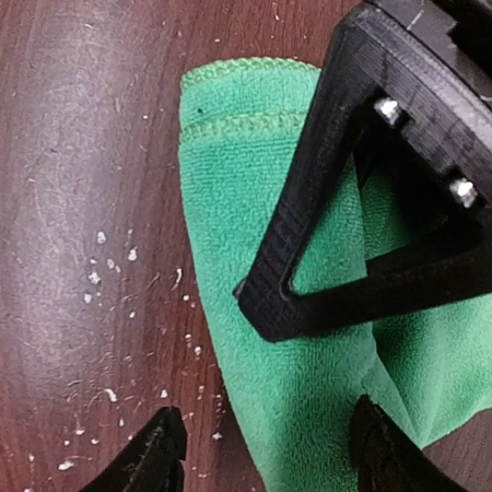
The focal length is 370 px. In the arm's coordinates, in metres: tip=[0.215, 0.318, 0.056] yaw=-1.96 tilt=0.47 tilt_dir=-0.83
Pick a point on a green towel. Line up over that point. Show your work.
Green towel: at (438, 365)
Going straight down, the gripper lands at: (265, 416)
Gap right in the picture ≈ 0.074 m
Gap up in the picture ≈ 0.000 m
Picture right, in the arm's axes = (cos(yaw), sin(yaw)) = (cos(-1.96), sin(-1.96)) = (-0.379, -0.925)
Picture up, in the arm's axes = (-sin(yaw), cos(yaw)) = (0.925, -0.379)
Move = gap right × picture right + gap up × picture up = 0.074 × (-0.379, -0.925) + 0.000 × (0.925, -0.379) = (-0.028, -0.068) m
Target = tip + move = (0.215, 0.318) + (-0.028, -0.068) = (0.187, 0.250) m
Distance to move = √((-0.028)² + (-0.068)²) = 0.074 m
Lined up to begin with (within 0.02 m)? 0.074 ≥ 0.02, so no
